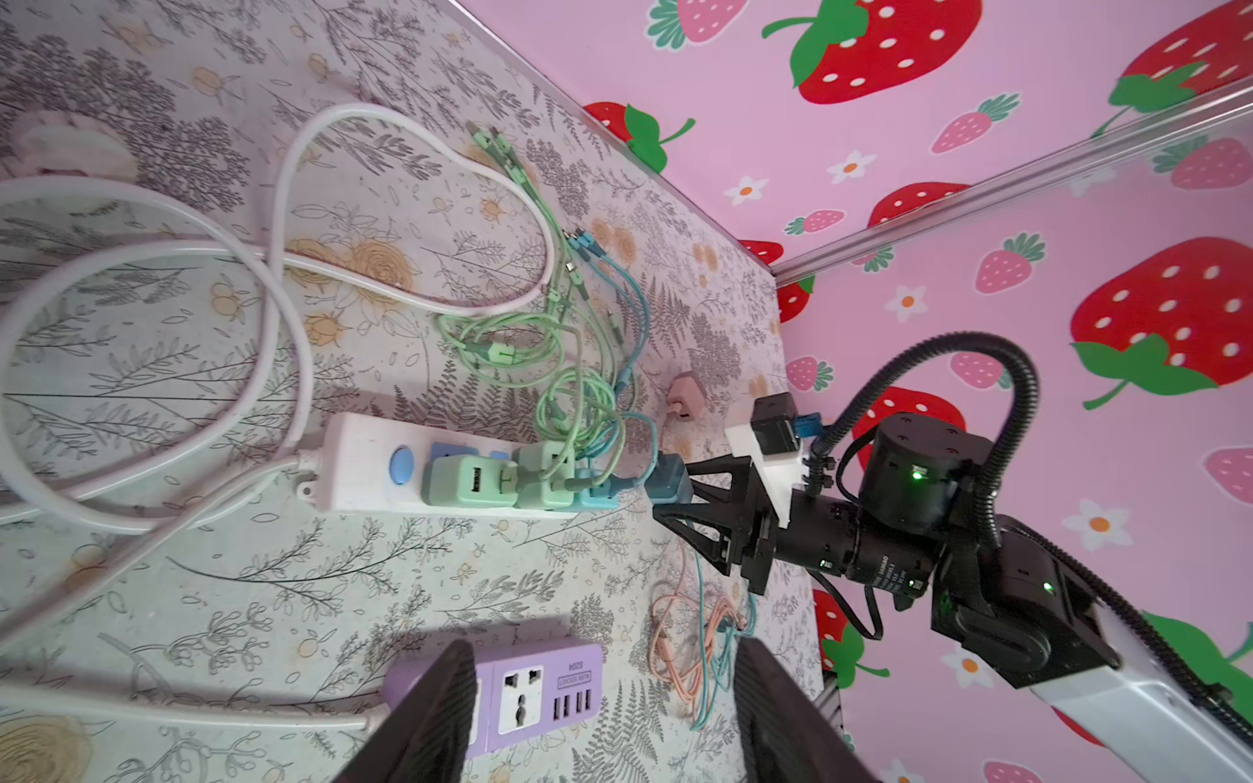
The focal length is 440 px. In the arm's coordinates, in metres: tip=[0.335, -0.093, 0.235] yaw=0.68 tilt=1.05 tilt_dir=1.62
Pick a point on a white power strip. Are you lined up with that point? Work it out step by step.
White power strip: pixel (376, 452)
Where the gripper would land, going straight down: (325, 593)
Error right in the picture ~ 0.005 m
Error up in the picture ~ 0.070 m
Picture right, in the arm's axes = (cos(yaw), sin(yaw)) = (cos(0.68), sin(0.68)) = (0.778, 0.629)
Picture up, in the arm's axes = (-sin(yaw), cos(yaw)) = (-0.629, 0.778)
Move = error right * picture right + error up * picture up = 0.005 * (0.778, 0.629) + 0.070 * (-0.629, 0.778) = (-0.040, 0.058) m
Target = tip + move = (0.335, -0.093) + (-0.040, 0.058) = (0.295, -0.035) m
Length of the move = sqrt((-0.040)**2 + 0.058**2) = 0.070 m
Lined up (within 0.02 m)? 0.070 >= 0.02, so no
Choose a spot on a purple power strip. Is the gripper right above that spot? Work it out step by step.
Purple power strip: pixel (541, 689)
Where the gripper would land, going straight down: (325, 593)
Error right in the picture ~ 0.132 m
Error up in the picture ~ -0.063 m
Picture right, in the arm's axes = (cos(yaw), sin(yaw)) = (cos(0.68), sin(0.68)) = (0.778, 0.629)
Picture up, in the arm's axes = (-sin(yaw), cos(yaw)) = (-0.629, 0.778)
Move = error right * picture right + error up * picture up = 0.132 * (0.778, 0.629) + (-0.063) * (-0.629, 0.778) = (0.142, 0.034) m
Target = tip + move = (0.335, -0.093) + (0.142, 0.034) = (0.477, -0.059) m
Length of the move = sqrt(0.142**2 + 0.034**2) = 0.146 m
Lined up (within 0.02 m)? 0.146 >= 0.02, so no
